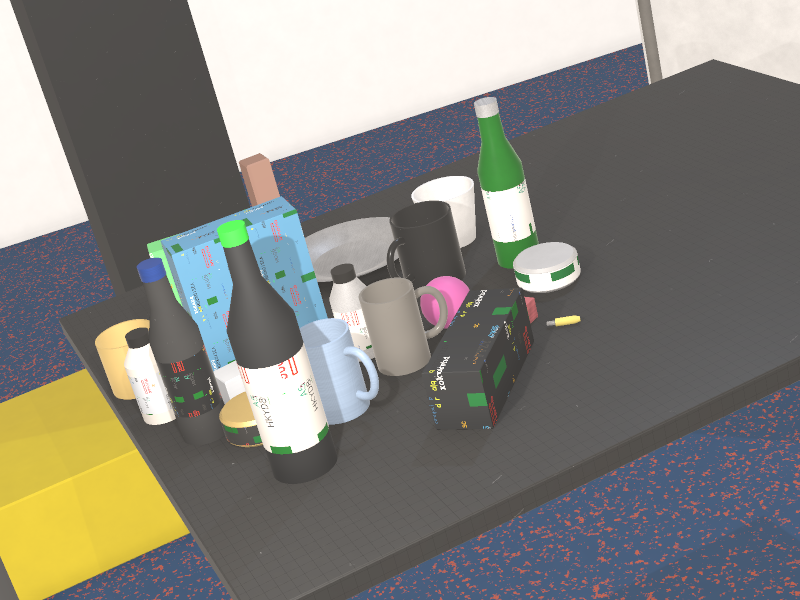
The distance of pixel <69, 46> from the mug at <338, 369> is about one hundred forty-three centimetres.
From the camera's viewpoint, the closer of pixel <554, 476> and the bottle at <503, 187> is pixel <554, 476>.
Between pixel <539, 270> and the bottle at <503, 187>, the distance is thirteen centimetres.
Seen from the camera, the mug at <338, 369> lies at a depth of one hundred sixty-eight centimetres.
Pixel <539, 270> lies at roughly one hundred eighty-seven centimetres from the camera.
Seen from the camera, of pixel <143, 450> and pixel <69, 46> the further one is pixel <69, 46>.
